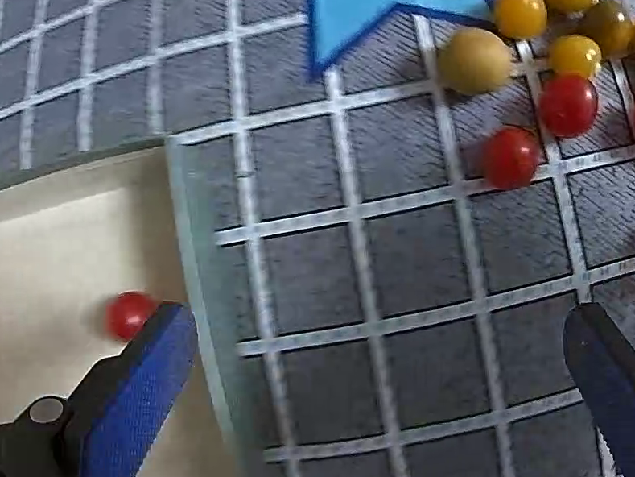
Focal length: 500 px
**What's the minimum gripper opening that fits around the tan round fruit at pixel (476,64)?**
About 2.7 centimeters.

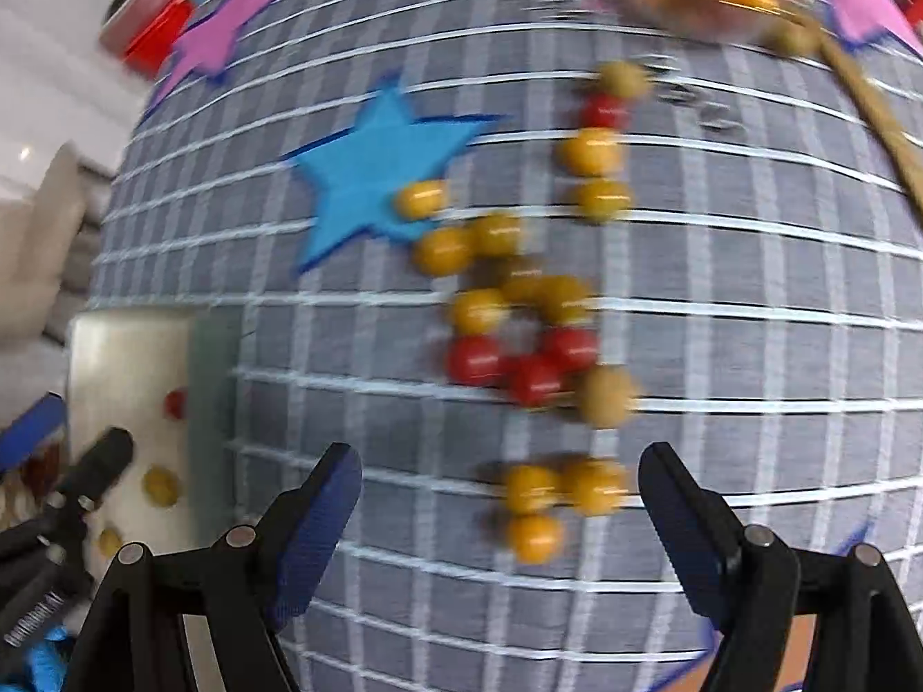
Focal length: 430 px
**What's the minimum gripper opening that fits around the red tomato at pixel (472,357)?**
About 2.3 centimeters.

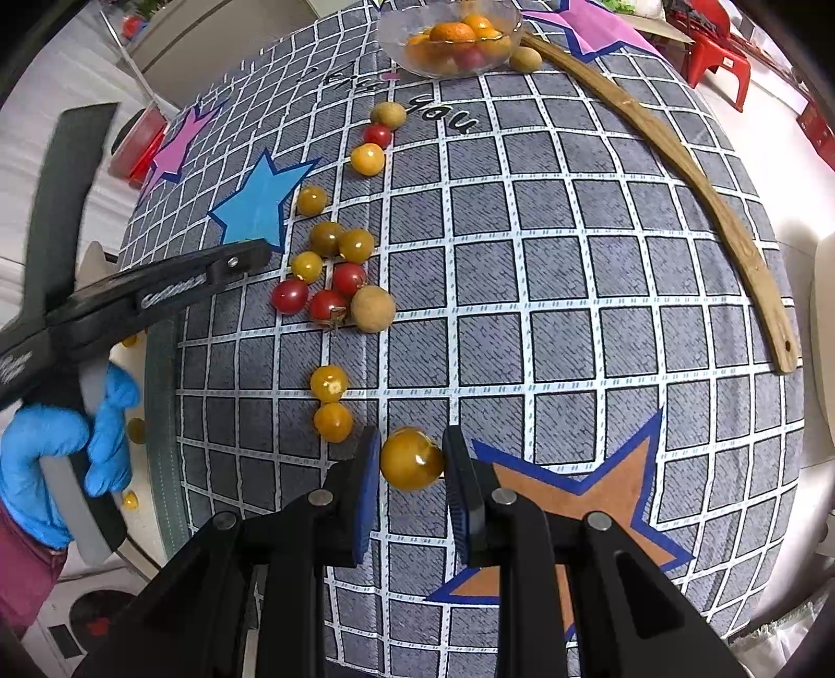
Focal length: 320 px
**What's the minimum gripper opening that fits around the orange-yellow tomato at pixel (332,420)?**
About 2.2 centimeters.

